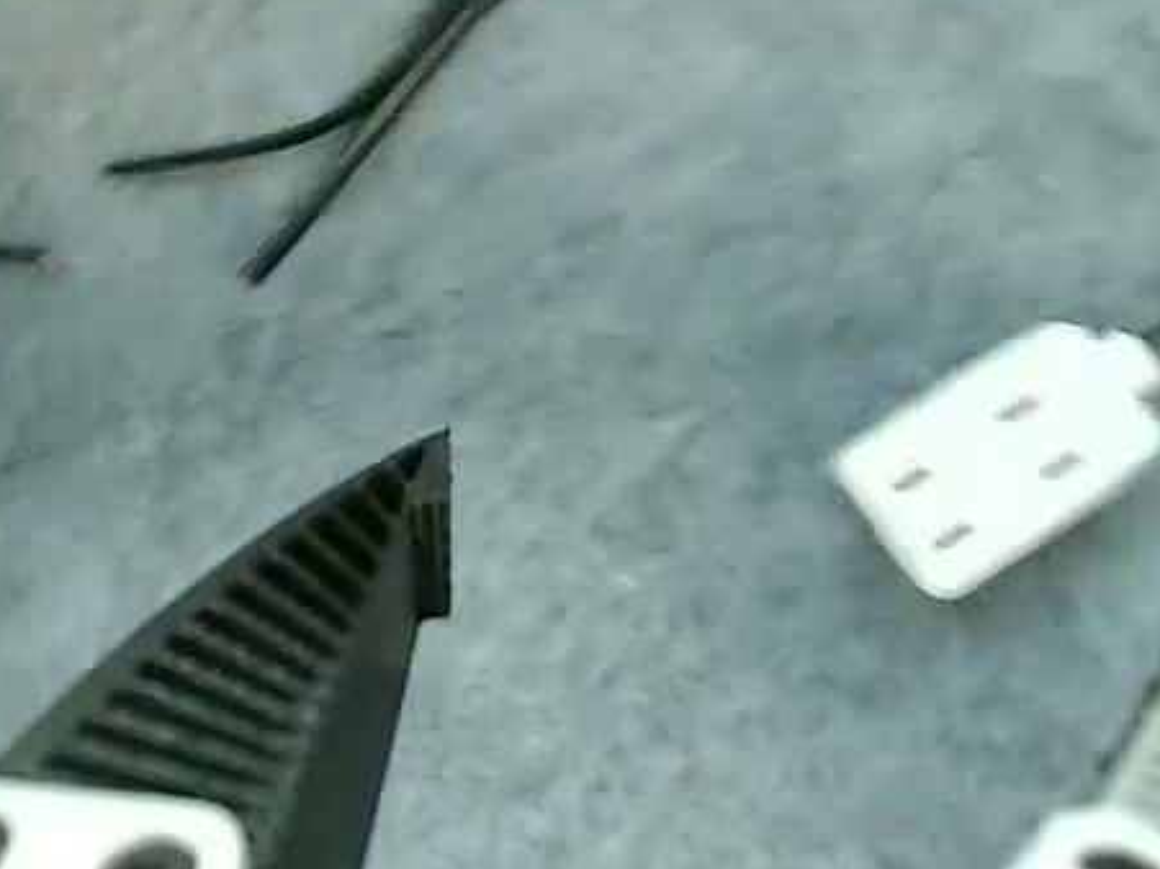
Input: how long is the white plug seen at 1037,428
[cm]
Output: I'd say 5.8 centimeters.
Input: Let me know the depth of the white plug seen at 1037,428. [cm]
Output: I'd say 19.9 centimeters.
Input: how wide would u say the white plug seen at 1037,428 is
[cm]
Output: Something like 3.2 centimeters.
